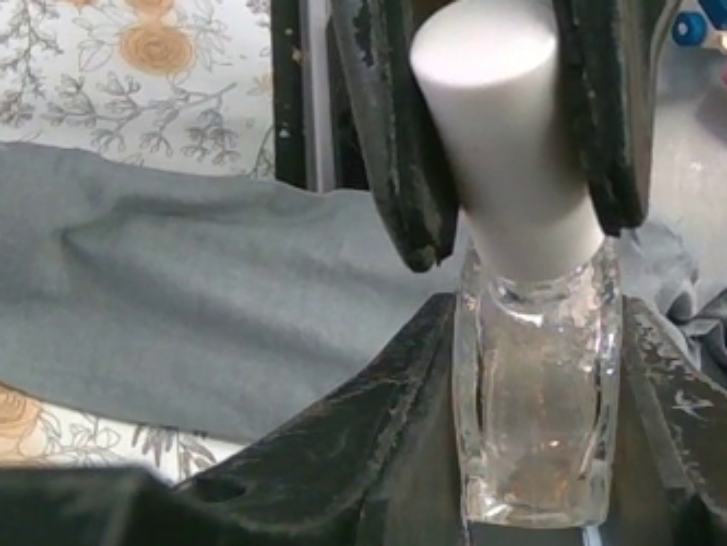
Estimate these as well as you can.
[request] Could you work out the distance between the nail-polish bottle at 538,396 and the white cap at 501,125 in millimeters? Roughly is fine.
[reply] 39
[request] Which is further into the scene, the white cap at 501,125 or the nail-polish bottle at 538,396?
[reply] nail-polish bottle
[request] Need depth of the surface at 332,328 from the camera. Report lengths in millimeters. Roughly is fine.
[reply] 430
